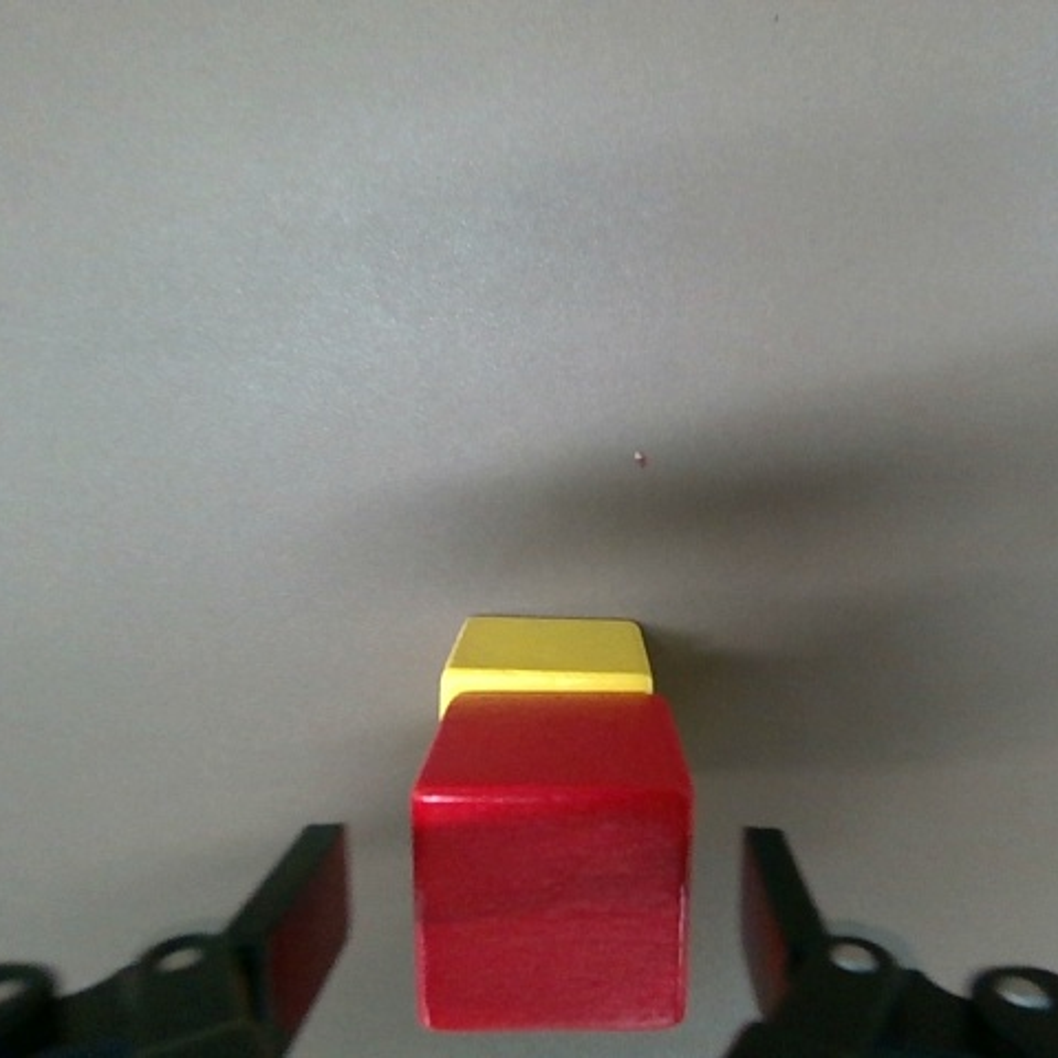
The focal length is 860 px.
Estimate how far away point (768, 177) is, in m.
0.217
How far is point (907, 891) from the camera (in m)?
0.261
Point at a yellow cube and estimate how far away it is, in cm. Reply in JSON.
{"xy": [543, 653], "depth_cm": 20.8}
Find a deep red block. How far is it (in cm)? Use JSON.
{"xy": [549, 884], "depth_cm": 14.8}
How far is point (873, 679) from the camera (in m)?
0.246
